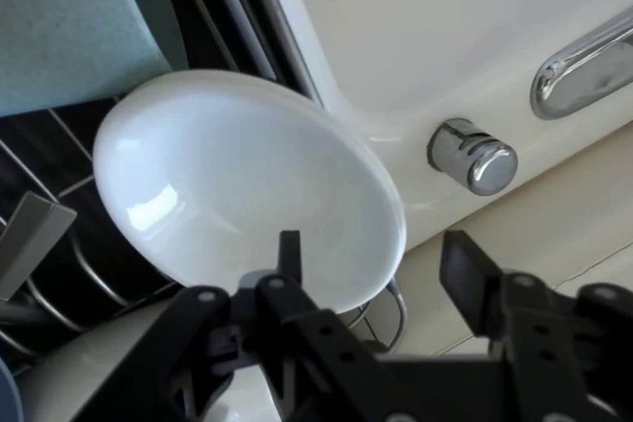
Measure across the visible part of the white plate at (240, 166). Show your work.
Actual span: about 11.8 cm
Opposite edges: (93, 159), (404, 213)
Span in the image = sqrt((404 - 93)^2 + (213 - 159)^2) = 316 px
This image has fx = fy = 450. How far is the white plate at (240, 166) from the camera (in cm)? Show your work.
Depth = focal length * actual span / span in the image = 450 * 11.8 / 316 = 16.8 cm
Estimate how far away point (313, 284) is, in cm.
20.6
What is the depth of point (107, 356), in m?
0.250
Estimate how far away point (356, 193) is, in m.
0.165
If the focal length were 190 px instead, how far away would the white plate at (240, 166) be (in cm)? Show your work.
Depth = focal length * actual span / span in the image = 190 * 11.8 / 316 = 7.1 cm
